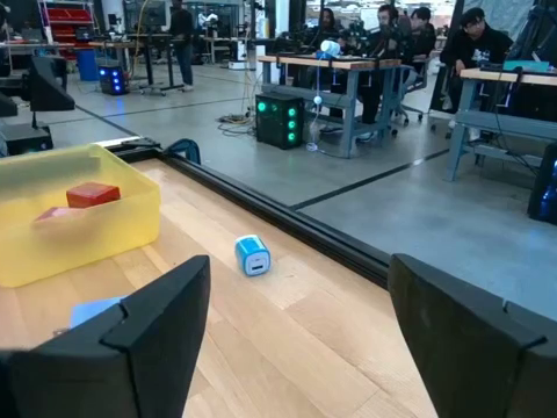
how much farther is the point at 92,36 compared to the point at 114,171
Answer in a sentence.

Seen from the camera, the point at 92,36 lies further off than the point at 114,171 by about 161.7 in.

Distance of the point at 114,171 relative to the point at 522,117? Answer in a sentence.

The point at 114,171 lies at a distance from the point at 522,117 of about 109.4 in.

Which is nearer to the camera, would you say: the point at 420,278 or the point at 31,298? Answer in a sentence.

Comparing how far the point at 420,278 and the point at 31,298 are from the camera, the nearer is the point at 420,278.

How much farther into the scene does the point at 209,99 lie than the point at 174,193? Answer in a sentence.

The depth of the point at 209,99 minus the depth of the point at 174,193 comes out to 180.5 in.

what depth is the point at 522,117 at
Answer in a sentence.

The range from the camera to the point at 522,117 is 99.6 in.

